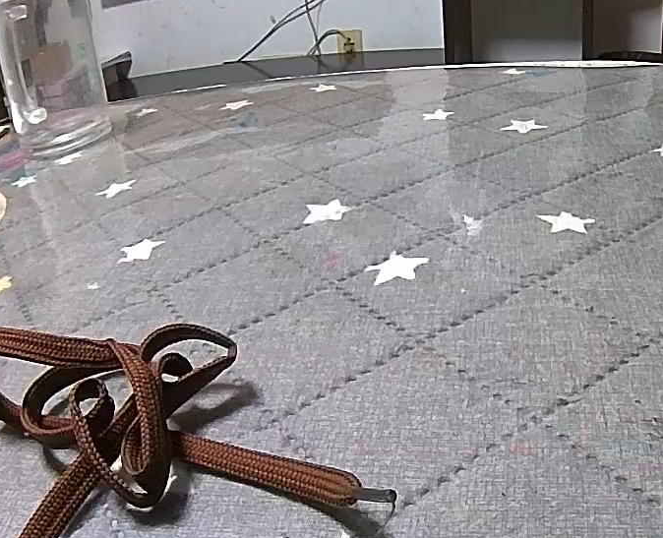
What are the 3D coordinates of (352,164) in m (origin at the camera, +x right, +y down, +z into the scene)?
(0.010, -0.057, 0.402)

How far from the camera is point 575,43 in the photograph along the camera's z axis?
2222mm

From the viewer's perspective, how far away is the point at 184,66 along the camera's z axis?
270.8cm

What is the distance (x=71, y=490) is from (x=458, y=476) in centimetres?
11.4

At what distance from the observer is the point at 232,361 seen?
0.25 metres

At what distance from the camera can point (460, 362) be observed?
0.23 m

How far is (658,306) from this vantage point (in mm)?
240

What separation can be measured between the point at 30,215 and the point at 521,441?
35.1 cm

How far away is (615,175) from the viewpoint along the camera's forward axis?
0.35 meters

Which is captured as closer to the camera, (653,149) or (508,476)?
(508,476)

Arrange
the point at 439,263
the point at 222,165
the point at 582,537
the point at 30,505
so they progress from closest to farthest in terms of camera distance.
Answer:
1. the point at 582,537
2. the point at 30,505
3. the point at 439,263
4. the point at 222,165

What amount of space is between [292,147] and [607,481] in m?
0.32

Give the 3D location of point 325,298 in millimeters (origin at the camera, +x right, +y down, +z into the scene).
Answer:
(-2, 11, 279)

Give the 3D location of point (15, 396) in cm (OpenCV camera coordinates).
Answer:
(-12.2, 4.3, 25.8)

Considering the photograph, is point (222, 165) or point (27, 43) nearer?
point (222, 165)

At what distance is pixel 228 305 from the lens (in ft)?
0.94

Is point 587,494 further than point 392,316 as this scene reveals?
No

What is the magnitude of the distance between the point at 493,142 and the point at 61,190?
0.27m

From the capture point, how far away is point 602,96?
1.544 feet

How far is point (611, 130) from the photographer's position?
40.9 cm

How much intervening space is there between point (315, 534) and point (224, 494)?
0.105ft

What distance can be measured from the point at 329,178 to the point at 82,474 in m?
0.23

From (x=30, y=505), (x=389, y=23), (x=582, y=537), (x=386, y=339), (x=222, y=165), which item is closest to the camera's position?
(x=582, y=537)
